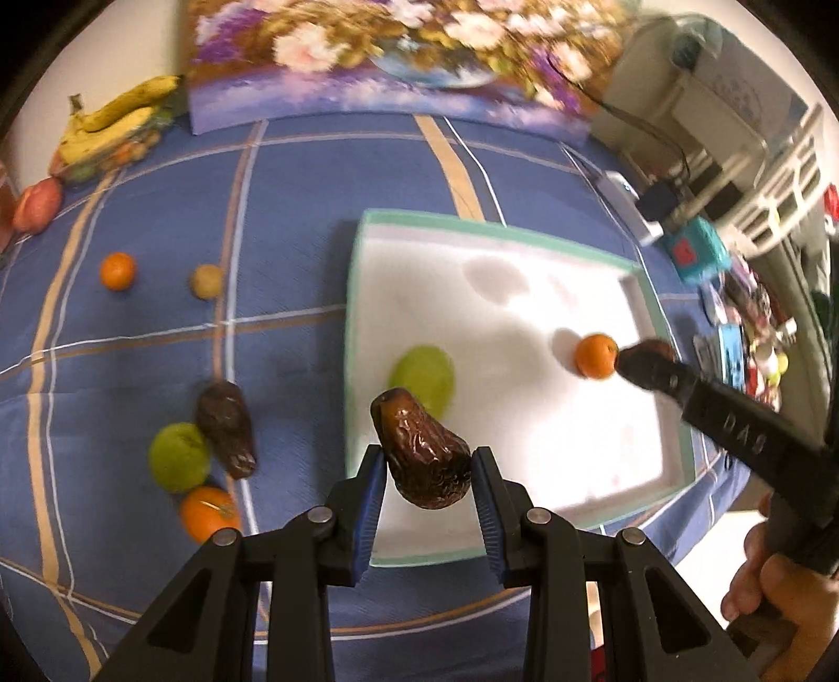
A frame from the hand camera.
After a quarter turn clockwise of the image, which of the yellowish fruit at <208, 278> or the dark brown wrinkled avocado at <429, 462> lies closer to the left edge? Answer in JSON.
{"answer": "the dark brown wrinkled avocado"}
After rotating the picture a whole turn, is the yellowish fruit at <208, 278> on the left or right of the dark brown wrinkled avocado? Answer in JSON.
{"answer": "left"}
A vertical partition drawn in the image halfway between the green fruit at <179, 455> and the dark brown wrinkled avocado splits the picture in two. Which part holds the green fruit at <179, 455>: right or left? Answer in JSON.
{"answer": "left"}
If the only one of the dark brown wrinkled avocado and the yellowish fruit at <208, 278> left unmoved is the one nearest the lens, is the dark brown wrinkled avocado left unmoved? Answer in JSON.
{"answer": "yes"}
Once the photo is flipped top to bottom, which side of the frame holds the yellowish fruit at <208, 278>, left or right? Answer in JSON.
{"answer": "left"}
